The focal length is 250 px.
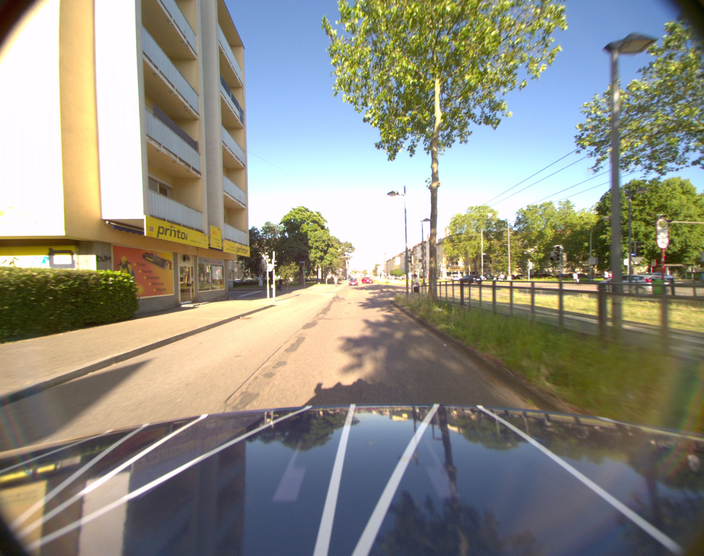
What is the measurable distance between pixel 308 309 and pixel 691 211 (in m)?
62.9

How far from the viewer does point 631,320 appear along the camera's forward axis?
308 inches

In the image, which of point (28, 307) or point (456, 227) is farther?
point (456, 227)

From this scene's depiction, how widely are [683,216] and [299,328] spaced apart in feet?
206

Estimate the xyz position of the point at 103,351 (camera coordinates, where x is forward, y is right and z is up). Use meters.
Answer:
(5.63, -5.68, -1.61)

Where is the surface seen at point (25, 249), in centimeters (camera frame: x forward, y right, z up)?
(858, -1140, 108)

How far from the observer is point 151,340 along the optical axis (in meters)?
6.61

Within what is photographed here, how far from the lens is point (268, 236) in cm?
4743

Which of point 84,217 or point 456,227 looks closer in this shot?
point 84,217

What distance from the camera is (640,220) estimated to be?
3866cm

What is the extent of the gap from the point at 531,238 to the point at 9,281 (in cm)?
7225

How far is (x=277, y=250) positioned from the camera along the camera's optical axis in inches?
1574

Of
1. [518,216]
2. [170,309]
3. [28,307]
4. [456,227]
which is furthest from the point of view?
[456,227]

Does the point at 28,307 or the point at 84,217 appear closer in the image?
the point at 28,307

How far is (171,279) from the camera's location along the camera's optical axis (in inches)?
502

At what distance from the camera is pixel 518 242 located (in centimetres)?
5242

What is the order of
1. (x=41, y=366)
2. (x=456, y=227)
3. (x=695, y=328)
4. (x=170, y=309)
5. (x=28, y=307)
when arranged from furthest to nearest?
(x=456, y=227)
(x=170, y=309)
(x=695, y=328)
(x=28, y=307)
(x=41, y=366)

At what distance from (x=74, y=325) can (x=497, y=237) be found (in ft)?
248

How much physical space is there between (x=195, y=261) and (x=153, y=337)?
9161 millimetres

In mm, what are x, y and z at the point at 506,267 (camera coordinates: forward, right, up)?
(54450, 33751, 2856)

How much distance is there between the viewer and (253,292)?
2993cm

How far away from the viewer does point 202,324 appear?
881 centimetres

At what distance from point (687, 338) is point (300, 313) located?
12.0m
